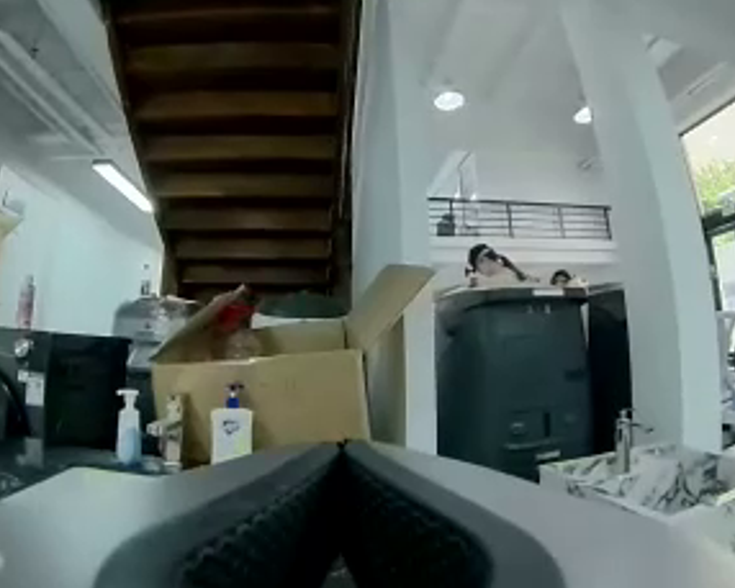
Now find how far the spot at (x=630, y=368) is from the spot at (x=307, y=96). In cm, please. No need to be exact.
200cm
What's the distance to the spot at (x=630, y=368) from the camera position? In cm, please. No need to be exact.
128cm
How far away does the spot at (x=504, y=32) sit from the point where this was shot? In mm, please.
4539mm
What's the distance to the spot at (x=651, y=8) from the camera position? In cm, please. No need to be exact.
133cm
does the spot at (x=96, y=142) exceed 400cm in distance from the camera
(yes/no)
no
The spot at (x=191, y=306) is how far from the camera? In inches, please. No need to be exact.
79in
